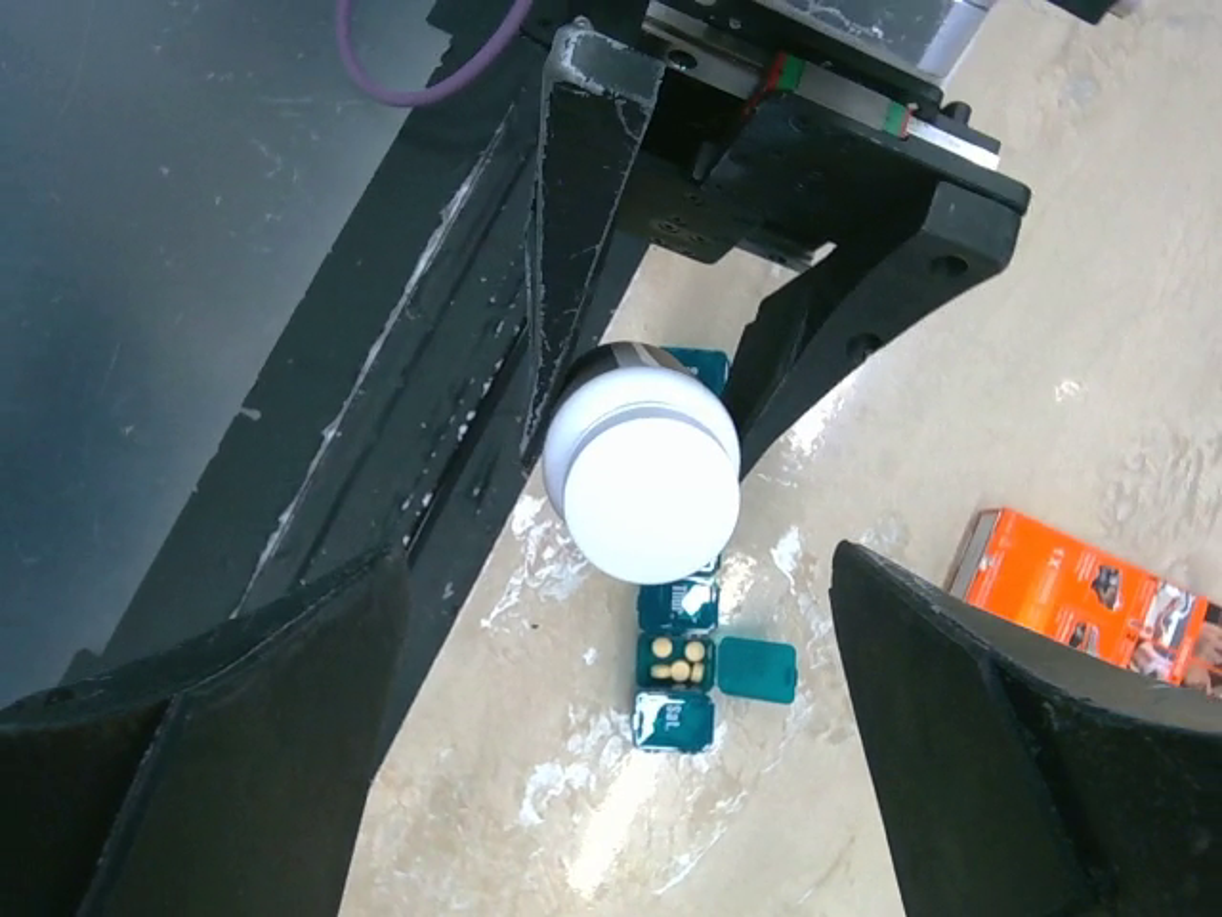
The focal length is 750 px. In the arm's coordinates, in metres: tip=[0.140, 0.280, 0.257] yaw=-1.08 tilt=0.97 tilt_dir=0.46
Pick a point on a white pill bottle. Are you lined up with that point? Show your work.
White pill bottle: at (642, 457)
Going straight down, the gripper lands at: (616, 558)
Offset right in the image ≈ 0.005 m
Offset up in the image ≈ 0.021 m
Image right, in the arm's axes = (cos(yaw), sin(yaw)) = (cos(-1.08), sin(-1.08)) = (0.471, -0.882)
Image up, in the arm's axes = (-sin(yaw), cos(yaw)) = (0.882, 0.471)
Move = offset right × image right + offset up × image up = 0.005 × (0.471, -0.882) + 0.021 × (0.882, 0.471) = (0.021, 0.005) m
New position = tip + move = (0.140, 0.280) + (0.021, 0.005) = (0.161, 0.285) m
Length of the move = √(0.021² + 0.005²) = 0.022 m
Lined up (within 0.02 m)? 0.022 ≥ 0.02, so no
